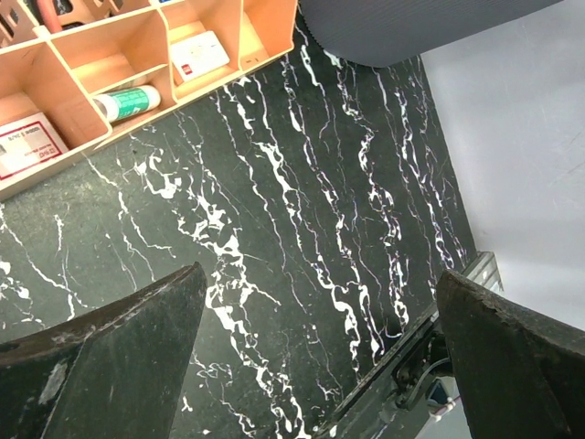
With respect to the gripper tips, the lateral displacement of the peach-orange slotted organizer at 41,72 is 7.1 inches to the left.
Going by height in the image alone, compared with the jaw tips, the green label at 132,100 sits higher.
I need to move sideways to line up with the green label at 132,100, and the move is 5.6 inches to the left.
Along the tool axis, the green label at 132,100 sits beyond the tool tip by 6.9 inches.
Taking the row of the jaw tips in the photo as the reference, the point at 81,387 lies below it.
